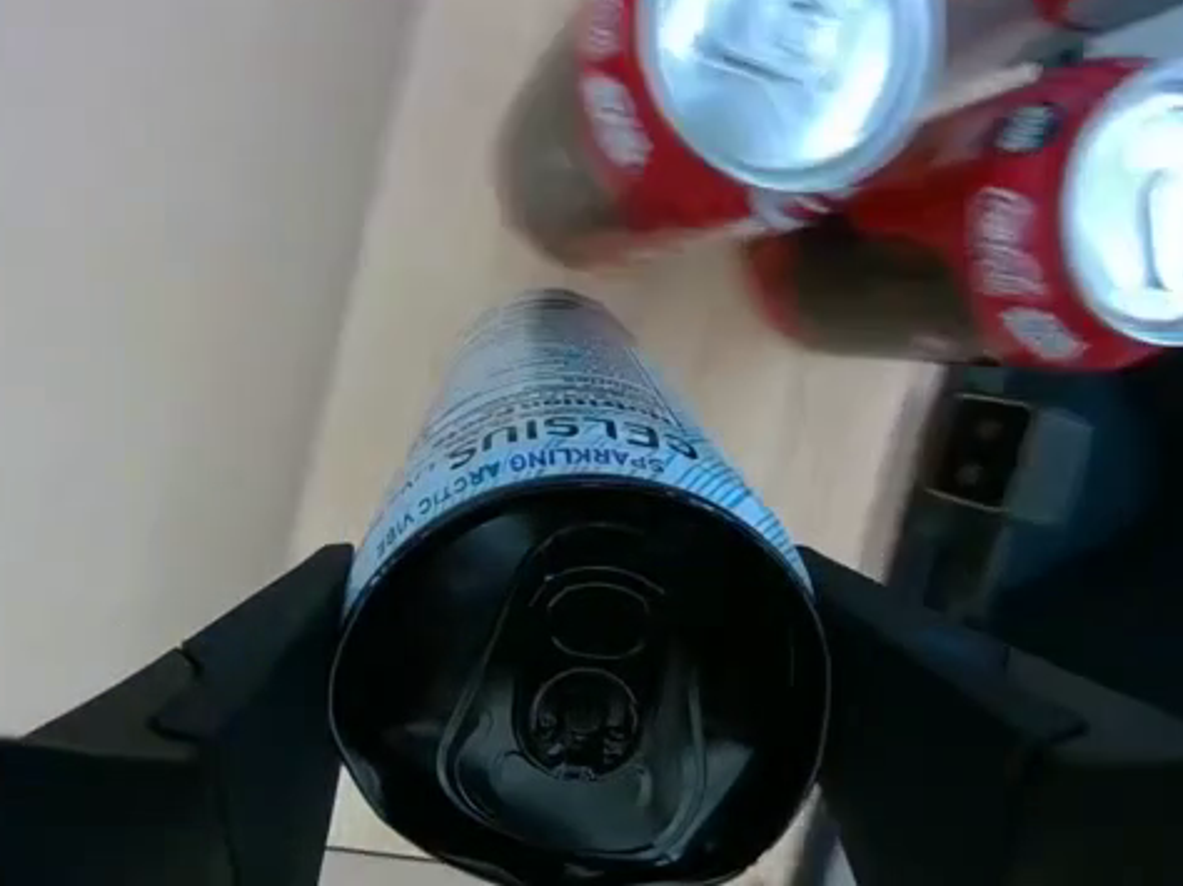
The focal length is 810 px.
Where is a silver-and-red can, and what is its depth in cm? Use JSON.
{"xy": [1059, 240], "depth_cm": 15.2}
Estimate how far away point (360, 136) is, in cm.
29.6
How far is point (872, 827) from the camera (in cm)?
8.1
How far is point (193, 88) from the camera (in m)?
0.284
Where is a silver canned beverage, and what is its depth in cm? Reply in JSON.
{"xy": [580, 685], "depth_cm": 8.2}
